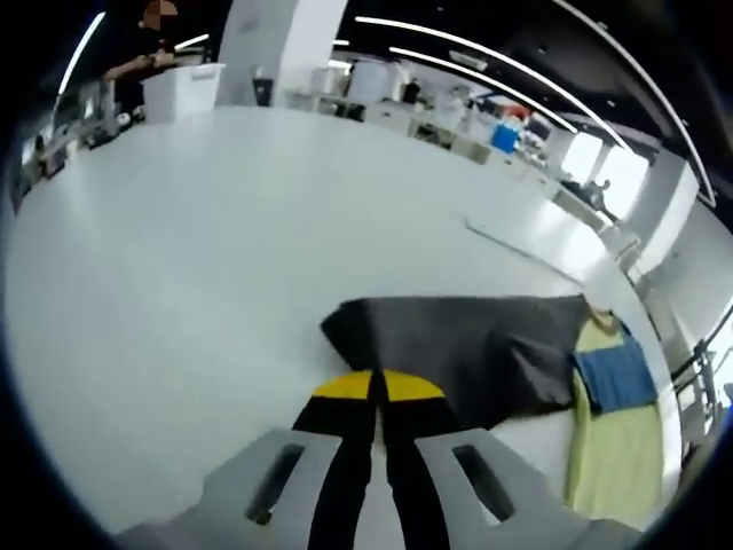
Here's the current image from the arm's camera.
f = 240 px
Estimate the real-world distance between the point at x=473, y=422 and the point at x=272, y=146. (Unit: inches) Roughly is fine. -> approx. 22 in
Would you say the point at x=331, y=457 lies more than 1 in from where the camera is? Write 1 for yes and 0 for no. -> 1
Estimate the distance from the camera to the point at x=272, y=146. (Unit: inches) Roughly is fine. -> approx. 17 in
